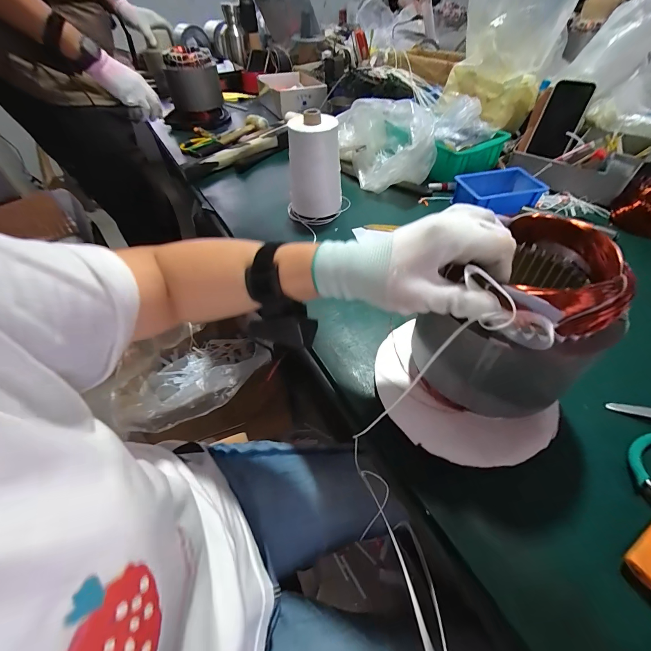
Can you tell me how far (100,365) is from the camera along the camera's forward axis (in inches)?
10.14

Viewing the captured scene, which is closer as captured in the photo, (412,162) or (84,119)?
(412,162)

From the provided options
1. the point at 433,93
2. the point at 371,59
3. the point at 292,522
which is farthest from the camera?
the point at 371,59

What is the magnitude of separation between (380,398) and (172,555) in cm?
23.3

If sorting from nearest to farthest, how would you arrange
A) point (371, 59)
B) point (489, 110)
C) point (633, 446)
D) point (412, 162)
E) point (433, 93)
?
1. point (633, 446)
2. point (412, 162)
3. point (489, 110)
4. point (433, 93)
5. point (371, 59)

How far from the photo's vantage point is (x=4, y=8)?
1.982 feet

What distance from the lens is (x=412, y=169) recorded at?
2.129ft

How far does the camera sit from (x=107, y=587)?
0.539ft

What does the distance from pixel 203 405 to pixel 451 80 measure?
1029 millimetres

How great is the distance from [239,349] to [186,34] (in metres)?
1.387

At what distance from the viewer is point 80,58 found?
661 millimetres

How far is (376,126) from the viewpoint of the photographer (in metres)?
0.731

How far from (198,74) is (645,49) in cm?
105.8

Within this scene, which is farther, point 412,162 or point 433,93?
point 433,93

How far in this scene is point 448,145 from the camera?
66.0 cm

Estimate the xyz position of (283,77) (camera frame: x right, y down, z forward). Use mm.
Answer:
(-145, -863, 1076)

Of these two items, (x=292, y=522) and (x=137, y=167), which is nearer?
(x=292, y=522)

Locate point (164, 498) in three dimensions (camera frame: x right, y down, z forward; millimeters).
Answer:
(-121, 130, 233)

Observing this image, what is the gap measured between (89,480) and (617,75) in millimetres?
1035

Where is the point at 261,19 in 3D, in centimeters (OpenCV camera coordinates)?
(-26.1, -125.3, 126.6)

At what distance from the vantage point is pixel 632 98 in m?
0.822

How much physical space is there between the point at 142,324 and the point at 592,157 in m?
0.833

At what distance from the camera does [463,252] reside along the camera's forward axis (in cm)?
22.2
